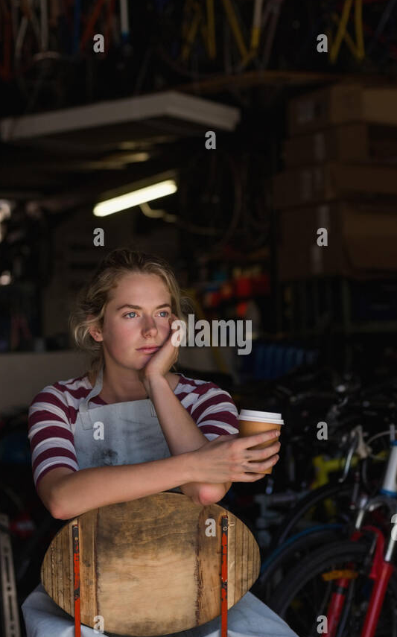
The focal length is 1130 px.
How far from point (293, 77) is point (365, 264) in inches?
45.1

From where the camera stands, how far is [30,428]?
8.29 ft

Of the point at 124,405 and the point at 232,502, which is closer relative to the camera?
the point at 124,405

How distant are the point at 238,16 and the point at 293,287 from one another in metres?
1.78

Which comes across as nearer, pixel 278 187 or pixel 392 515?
pixel 392 515

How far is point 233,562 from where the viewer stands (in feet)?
7.49

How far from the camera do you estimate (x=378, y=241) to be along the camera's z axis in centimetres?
621

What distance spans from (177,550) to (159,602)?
11cm

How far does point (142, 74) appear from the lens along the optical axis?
7.60 metres

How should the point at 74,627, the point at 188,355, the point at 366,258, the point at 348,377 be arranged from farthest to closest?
the point at 188,355
the point at 366,258
the point at 348,377
the point at 74,627

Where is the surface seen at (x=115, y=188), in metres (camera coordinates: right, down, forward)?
(-0.67, -1.06, 9.25)

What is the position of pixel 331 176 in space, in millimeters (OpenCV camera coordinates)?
(732, -780, 6217)

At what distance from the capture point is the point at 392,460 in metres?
3.50

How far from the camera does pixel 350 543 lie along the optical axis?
11.3 feet

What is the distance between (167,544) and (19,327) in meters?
6.91

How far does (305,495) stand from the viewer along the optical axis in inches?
158

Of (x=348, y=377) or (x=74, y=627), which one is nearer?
(x=74, y=627)

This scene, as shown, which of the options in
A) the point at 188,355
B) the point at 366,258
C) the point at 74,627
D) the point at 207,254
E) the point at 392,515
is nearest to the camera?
the point at 74,627

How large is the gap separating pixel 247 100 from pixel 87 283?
449 centimetres

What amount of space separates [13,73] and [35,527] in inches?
122

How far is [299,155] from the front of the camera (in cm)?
648

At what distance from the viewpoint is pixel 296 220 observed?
6.47m

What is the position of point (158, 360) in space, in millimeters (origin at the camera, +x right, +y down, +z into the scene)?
(-86, 91, 2417)
